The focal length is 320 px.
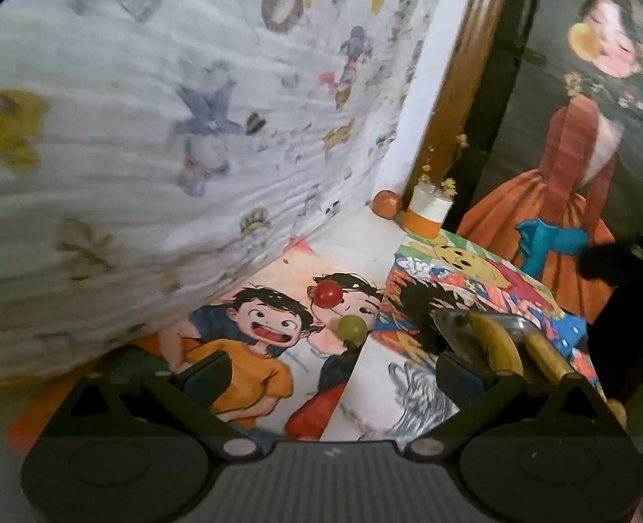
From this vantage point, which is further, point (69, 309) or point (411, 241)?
point (411, 241)

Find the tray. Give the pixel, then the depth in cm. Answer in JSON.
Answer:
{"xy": [449, 322], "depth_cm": 35.1}

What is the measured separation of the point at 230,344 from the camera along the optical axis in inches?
9.00

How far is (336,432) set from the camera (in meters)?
0.19

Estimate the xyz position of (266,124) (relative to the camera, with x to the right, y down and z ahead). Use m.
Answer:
(-0.036, -0.087, 0.189)

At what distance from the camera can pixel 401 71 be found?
1.350 feet

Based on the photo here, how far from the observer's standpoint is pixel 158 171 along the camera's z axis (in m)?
0.13

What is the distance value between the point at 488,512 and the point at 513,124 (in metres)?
0.96

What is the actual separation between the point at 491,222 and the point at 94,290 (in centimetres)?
94.3

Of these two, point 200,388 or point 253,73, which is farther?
point 253,73

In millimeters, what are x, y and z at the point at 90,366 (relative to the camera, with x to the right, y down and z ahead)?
(-144, 63, 152)

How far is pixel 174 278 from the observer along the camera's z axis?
6.92 inches

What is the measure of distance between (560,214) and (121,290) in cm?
100.6

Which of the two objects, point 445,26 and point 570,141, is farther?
point 570,141

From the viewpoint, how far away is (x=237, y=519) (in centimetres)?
3.8

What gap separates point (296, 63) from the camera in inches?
7.09

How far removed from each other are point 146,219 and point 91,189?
37mm

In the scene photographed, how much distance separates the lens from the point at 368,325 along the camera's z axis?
0.31 m
